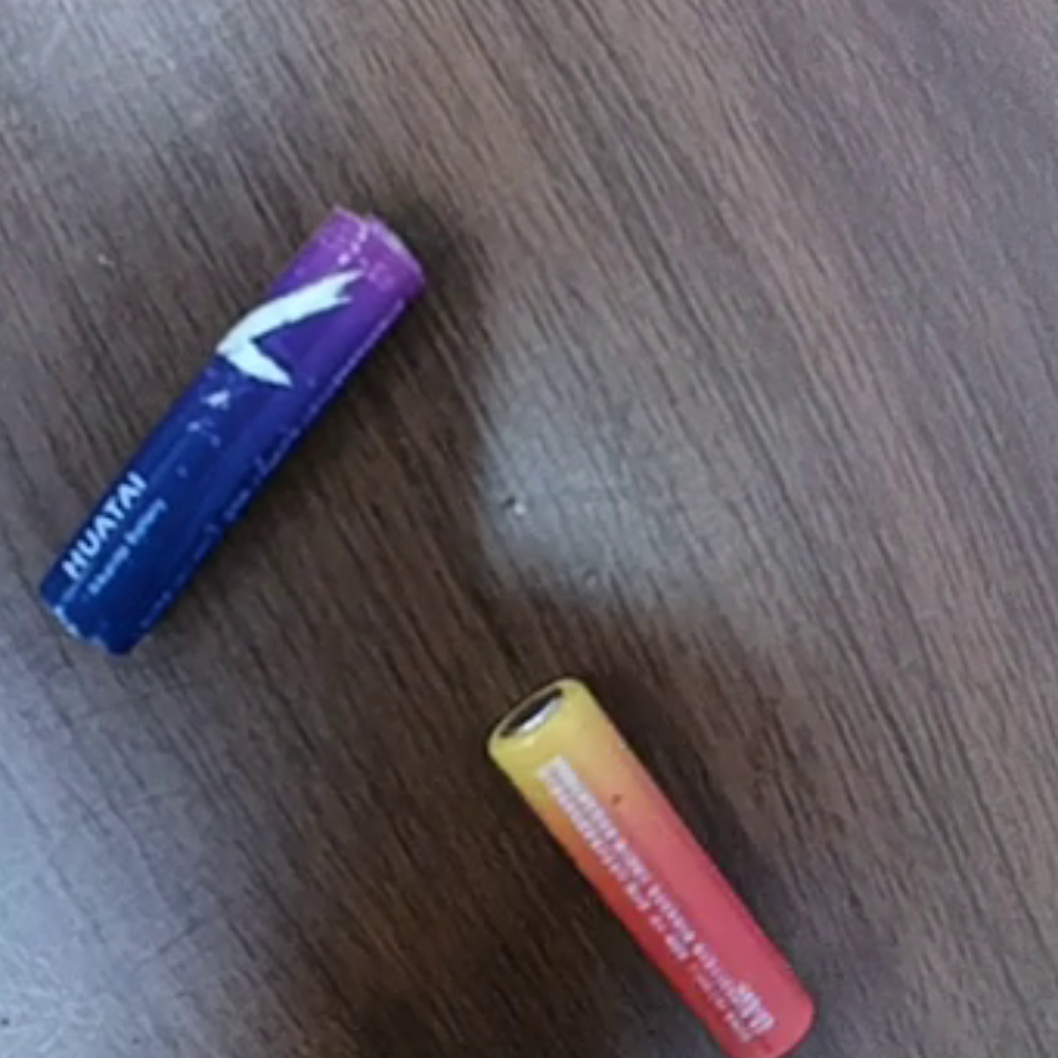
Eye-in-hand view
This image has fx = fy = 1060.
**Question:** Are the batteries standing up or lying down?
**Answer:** Lying down

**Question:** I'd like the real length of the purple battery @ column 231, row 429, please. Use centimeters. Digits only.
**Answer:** 4.3

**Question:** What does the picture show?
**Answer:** Two batteries, one blue and purple and the other red and yellow, lie apart on a brown wood-grain surface.

